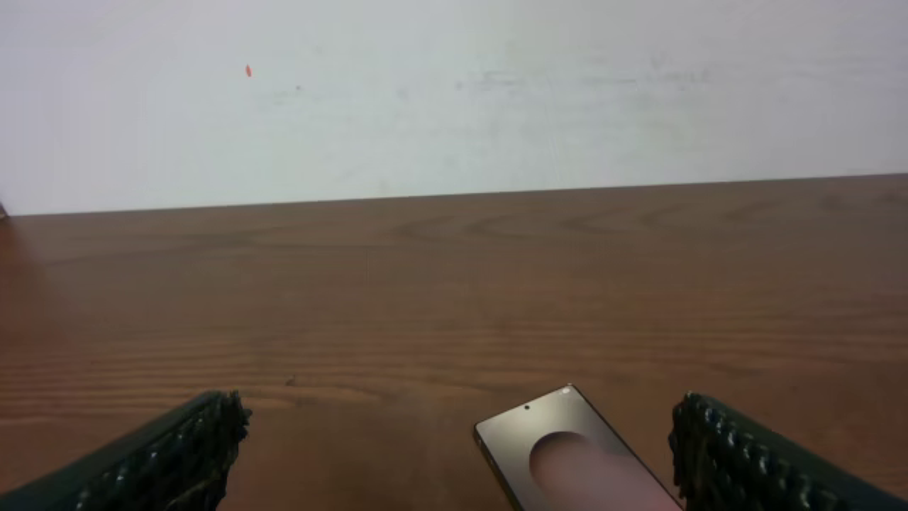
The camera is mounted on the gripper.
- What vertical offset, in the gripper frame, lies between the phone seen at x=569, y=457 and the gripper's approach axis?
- The up/down offset of the phone seen at x=569, y=457 from the tool axis, in the end effector's frame, is 14.9 cm down.
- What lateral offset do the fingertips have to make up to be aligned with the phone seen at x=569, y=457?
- The horizontal offset in the image from the tool tip to the phone seen at x=569, y=457 is 6.5 cm right.
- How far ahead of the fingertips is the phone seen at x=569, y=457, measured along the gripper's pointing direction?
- Along the gripper's pointing direction, the phone seen at x=569, y=457 lies ahead of the fingertips by 11.6 cm.
